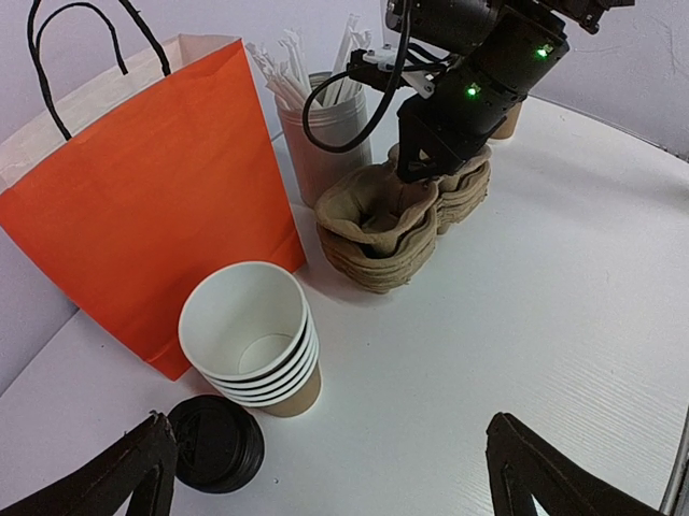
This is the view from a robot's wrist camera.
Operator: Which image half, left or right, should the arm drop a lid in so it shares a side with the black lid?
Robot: left
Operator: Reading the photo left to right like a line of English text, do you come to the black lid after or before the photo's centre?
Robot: before
